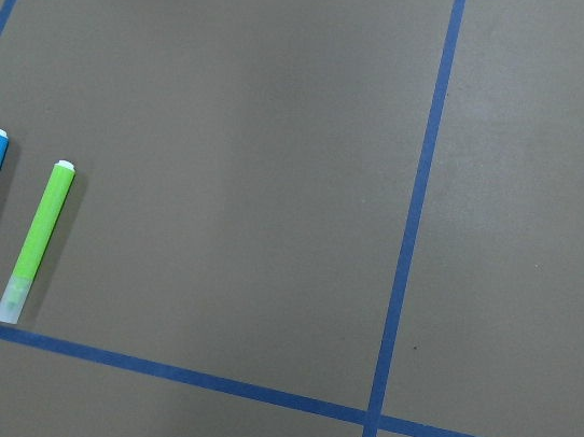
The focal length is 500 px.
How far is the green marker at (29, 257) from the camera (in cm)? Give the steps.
Real size: about 13.2 cm
Edges: (5, 321), (67, 161)
Size in pixels = sqrt((67 - 5)^2 + (321 - 161)^2) = 172 px
Depth = focal length * real size / size in pixels = 500 * 13.2 / 172 = 38.4 cm
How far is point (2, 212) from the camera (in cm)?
40.4
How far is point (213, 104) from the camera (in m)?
0.427
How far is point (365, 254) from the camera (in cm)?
39.5
